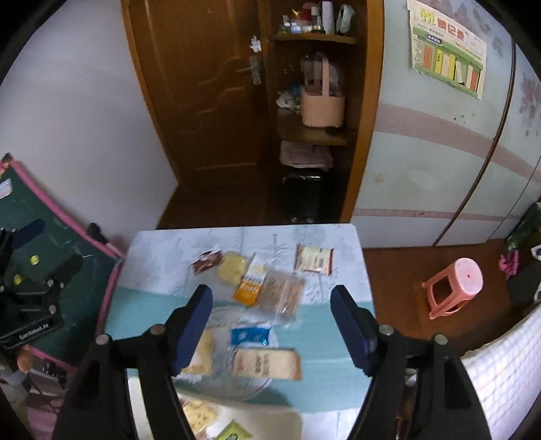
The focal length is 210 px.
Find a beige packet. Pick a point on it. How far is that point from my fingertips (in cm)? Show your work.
Where the fingertips would meet: at (273, 290), depth ~ 12.9 cm
Beige packet: at (314, 259), depth ~ 45.6 cm
Ahead = object depth - fingertip depth = 45.6 - 12.9 = 32.7 cm
Right of the fingertips ~ 9.7 cm
Down from the fingertips ~ 2.3 cm
Distance = sqrt(ahead**2 + right**2 + down**2) = sqrt(32.7**2 + 9.7**2 + 2.3**2) = 34.2 cm
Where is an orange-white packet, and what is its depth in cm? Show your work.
Pixel: (252, 283)
Opposite edges: (242, 303), (262, 263)
Apparent size = sqrt((262 - 242)**2 + (303 - 263)**2) = 45 px
True size ~ 9.8 cm
Depth = focal length * true size / apparent size = 210 * 9.8 / 45 = 45.7 cm
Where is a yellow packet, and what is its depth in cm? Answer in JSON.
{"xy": [201, 354], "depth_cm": 33.4}
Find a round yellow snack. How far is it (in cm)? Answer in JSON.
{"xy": [231, 268], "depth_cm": 44.3}
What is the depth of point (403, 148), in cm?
65.3
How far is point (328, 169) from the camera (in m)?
1.07
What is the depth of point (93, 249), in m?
0.56
